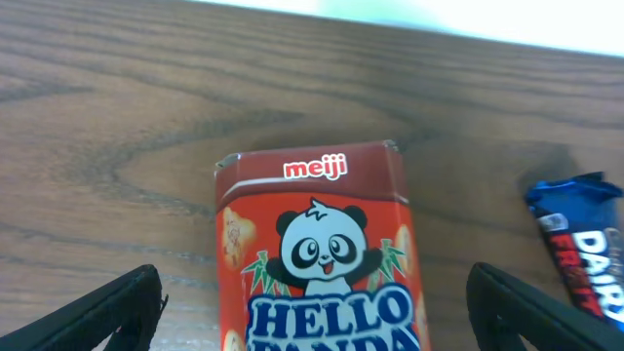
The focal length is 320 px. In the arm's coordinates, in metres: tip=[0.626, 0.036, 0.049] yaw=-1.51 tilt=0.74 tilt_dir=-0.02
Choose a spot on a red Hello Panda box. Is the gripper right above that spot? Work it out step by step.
Red Hello Panda box: pixel (317, 254)
Where the gripper would land: (306, 288)
Offset right in the image ~ 0.004 m
Offset up in the image ~ 0.011 m
Image right, in the arm's axes = (cos(yaw), sin(yaw)) = (cos(-1.51), sin(-1.51)) = (0.061, -0.998)
Image up, in the arm's axes = (-sin(yaw), cos(yaw)) = (0.998, 0.061)
Move = offset right * image right + offset up * image up = 0.004 * (0.061, -0.998) + 0.011 * (0.998, 0.061) = (0.011, -0.003) m
Target = tip + move = (0.626, 0.036) + (0.011, -0.003) = (0.637, 0.033) m
Distance to move = sqrt(0.011**2 + (-0.003)**2) = 0.011 m
Lined up (within 0.02 m)? 0.011 < 0.02, so yes
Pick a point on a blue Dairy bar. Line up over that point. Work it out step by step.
Blue Dairy bar: pixel (580, 243)
Where the gripper would land: (306, 288)
Offset right in the image ~ 0.122 m
Offset up in the image ~ 0.018 m
Image right, in the arm's axes = (cos(yaw), sin(yaw)) = (cos(-1.51), sin(-1.51)) = (0.061, -0.998)
Image up, in the arm's axes = (-sin(yaw), cos(yaw)) = (0.998, 0.061)
Move = offset right * image right + offset up * image up = 0.122 * (0.061, -0.998) + 0.018 * (0.998, 0.061) = (0.025, -0.121) m
Target = tip + move = (0.626, 0.036) + (0.025, -0.121) = (0.651, -0.085) m
Distance to move = sqrt(0.025**2 + (-0.121)**2) = 0.124 m
Already lined up (within 0.02 m)? 0.124 >= 0.02, so no
